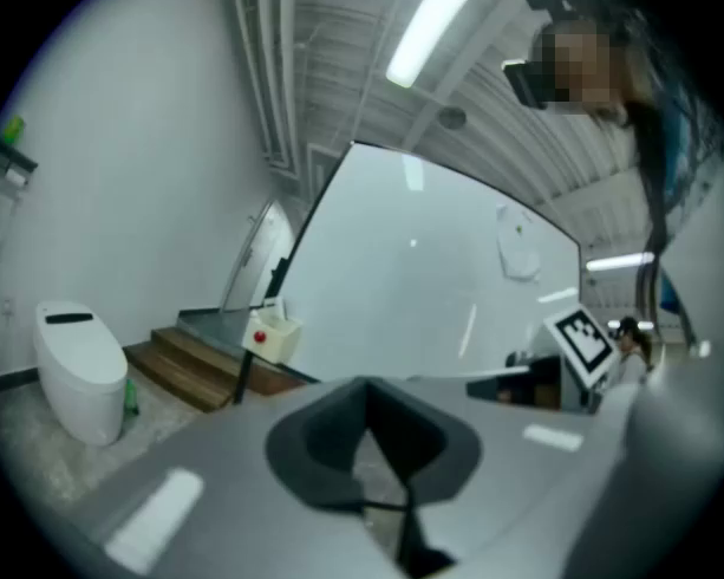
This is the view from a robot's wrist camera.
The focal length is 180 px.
viewer distance to the spot at pixel (253, 274) - 305.3 cm
dist the spot at pixel (514, 334) to the spot at pixel (331, 265) - 66.3 cm
farther from camera (the spot at pixel (439, 148) vs the spot at pixel (321, 331)) - the spot at pixel (439, 148)
the spot at pixel (331, 265) depth estimate - 54.4 cm
line length the spot at pixel (439, 148) to the spot at pixel (311, 248) - 196.7 cm
